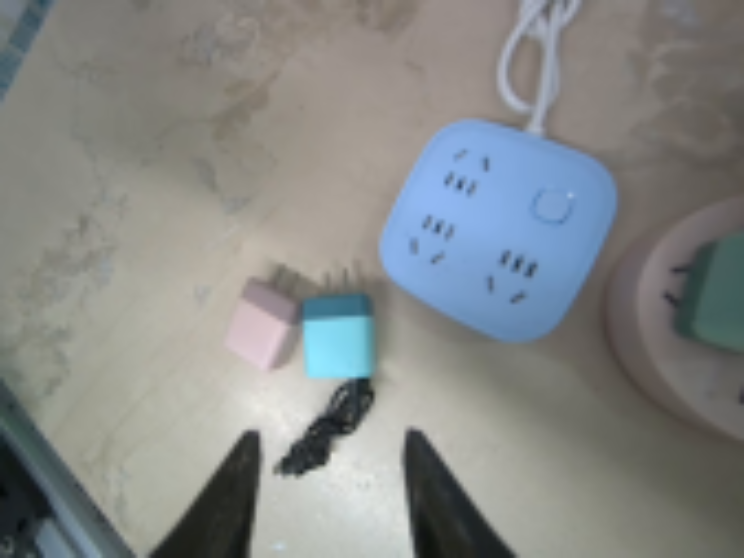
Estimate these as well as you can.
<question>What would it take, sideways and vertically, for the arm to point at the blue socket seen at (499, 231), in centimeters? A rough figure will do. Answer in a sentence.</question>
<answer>In the wrist camera view, aligning the jaws with the blue socket seen at (499, 231) takes a move of 9 centimetres right and 3 centimetres up.</answer>
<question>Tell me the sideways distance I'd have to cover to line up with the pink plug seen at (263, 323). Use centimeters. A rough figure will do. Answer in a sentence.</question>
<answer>For the fingers to line up with the pink plug seen at (263, 323), the hand should shift 4 centimetres left.</answer>
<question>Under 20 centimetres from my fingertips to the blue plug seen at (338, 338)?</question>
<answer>yes</answer>
